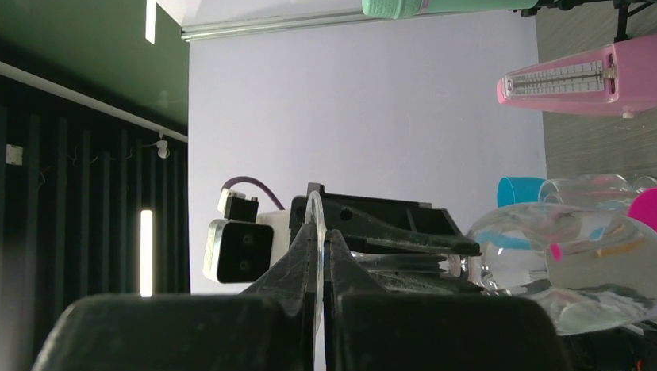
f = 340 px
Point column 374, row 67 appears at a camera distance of 92.3 cm.
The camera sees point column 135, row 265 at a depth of 204.4 cm.
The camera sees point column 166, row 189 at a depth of 234.9 cm.
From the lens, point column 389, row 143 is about 90.9 cm away.
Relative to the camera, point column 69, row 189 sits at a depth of 168.0 cm.
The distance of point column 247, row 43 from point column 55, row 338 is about 104.5 cm.
